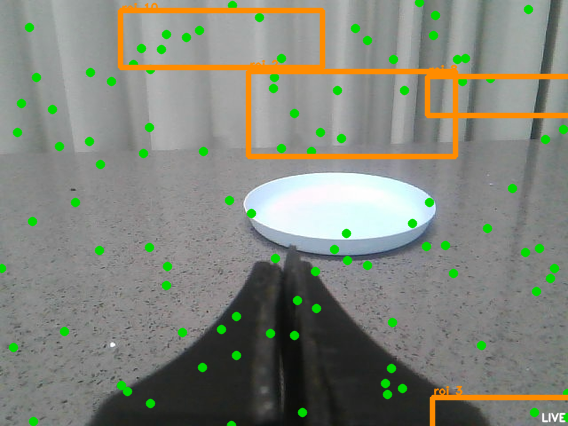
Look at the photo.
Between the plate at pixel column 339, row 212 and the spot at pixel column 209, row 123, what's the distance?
~38.1 cm

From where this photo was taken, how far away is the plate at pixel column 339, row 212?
45.3 cm, roughly.

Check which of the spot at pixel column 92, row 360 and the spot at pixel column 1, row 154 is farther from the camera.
The spot at pixel column 1, row 154, I'd say.

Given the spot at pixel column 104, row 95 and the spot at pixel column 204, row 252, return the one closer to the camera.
The spot at pixel column 204, row 252 is the nearer one.

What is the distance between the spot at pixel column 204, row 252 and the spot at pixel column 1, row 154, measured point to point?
~55.8 cm

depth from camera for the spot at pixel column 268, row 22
68.5 cm from the camera.

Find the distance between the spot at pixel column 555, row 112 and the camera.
Looks like 75.5 cm.

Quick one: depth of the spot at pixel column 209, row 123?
I'd estimate 75.4 cm.

